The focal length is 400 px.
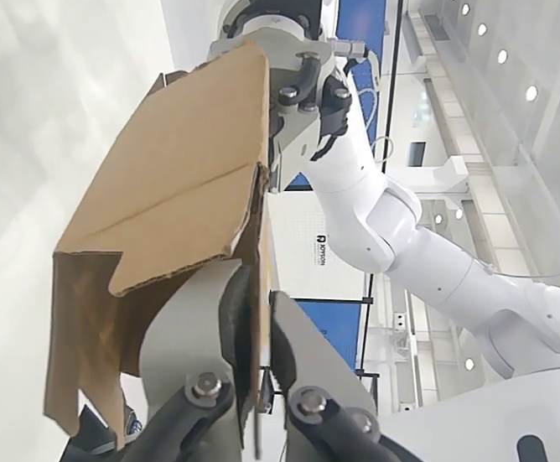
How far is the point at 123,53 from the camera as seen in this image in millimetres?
489

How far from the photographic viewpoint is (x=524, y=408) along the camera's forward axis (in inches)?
15.04

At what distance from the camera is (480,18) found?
21.100ft

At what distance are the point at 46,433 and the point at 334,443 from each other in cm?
37.2

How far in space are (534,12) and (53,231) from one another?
6658 mm

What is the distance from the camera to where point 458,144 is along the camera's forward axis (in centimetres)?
632.2

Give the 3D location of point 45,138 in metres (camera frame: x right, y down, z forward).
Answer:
(-0.204, -0.081, 0.354)

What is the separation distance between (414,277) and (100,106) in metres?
0.433

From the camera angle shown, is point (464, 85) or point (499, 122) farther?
point (464, 85)

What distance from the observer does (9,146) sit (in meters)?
0.311

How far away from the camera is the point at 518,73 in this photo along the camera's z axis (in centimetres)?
573.7

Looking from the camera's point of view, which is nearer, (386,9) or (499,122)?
(386,9)

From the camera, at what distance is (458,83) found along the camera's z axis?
267.61 inches

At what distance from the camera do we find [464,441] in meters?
0.386

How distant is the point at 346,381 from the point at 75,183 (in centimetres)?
38.2

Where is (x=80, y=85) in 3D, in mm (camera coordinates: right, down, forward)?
(-195, -141, 405)

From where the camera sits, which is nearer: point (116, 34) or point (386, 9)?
point (116, 34)
